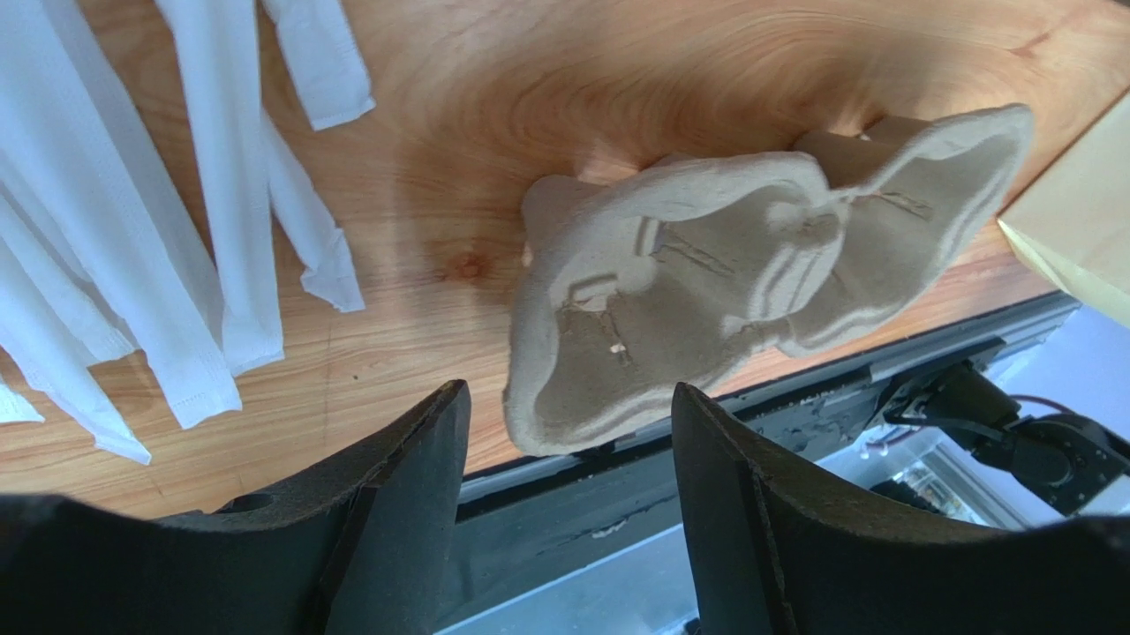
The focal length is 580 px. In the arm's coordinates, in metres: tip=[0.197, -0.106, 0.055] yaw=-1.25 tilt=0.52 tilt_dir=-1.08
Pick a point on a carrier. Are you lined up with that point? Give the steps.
Carrier: pixel (743, 265)
Going straight down, the gripper lands at: (491, 279)
Gap right in the picture ≈ 0.072 m
Gap up in the picture ≈ 0.002 m
Picture right, in the arm's axes = (cos(yaw), sin(yaw)) = (cos(-1.25), sin(-1.25)) = (0.315, -0.949)
Picture up, in the arm's axes = (-sin(yaw), cos(yaw)) = (0.949, 0.315)
Move = gap right · picture right + gap up · picture up = 0.072 · (0.315, -0.949) + 0.002 · (0.949, 0.315) = (0.025, -0.068) m
Goal = tip + move = (0.197, -0.106) + (0.025, -0.068) = (0.222, -0.174) m
Distance to move = √(0.025² + (-0.068)²) = 0.072 m
Lined up (within 0.02 m)? 0.072 ≥ 0.02, so no
